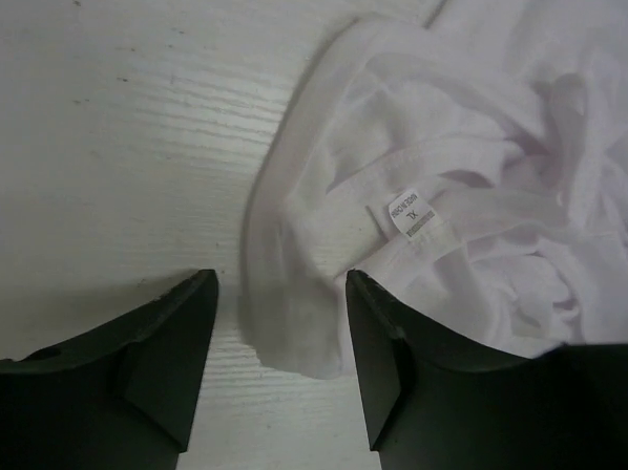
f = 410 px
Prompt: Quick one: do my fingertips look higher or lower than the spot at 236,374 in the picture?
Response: Higher

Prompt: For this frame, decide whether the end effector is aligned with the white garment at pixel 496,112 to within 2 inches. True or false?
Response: False

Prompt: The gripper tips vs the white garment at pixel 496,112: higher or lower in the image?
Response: Lower

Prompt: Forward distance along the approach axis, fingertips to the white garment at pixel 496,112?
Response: Approximately 9.8 centimetres

